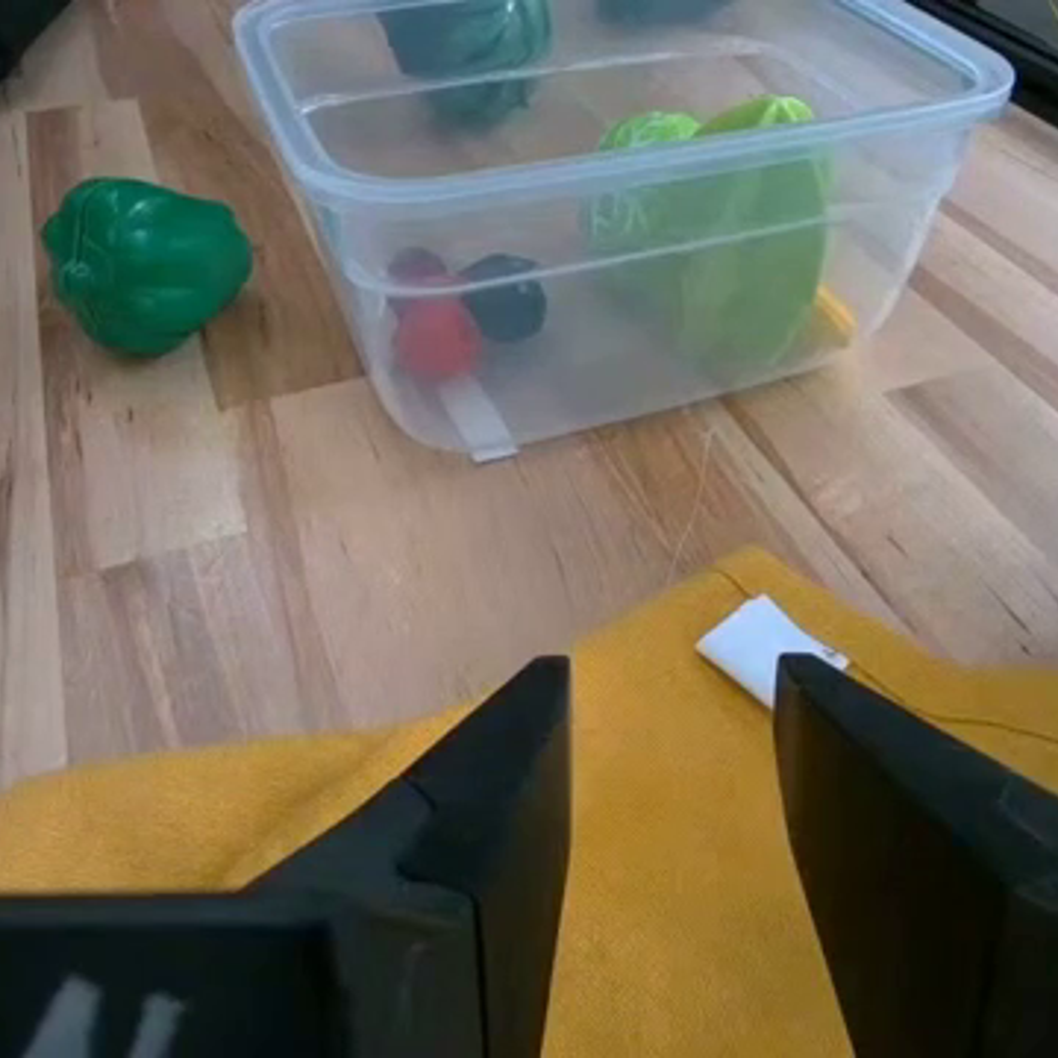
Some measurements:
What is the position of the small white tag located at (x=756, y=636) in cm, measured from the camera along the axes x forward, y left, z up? (19.4, -3.4, -2.0)
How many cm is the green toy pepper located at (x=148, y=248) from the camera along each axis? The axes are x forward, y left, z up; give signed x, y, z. (25.6, 11.7, 7.6)
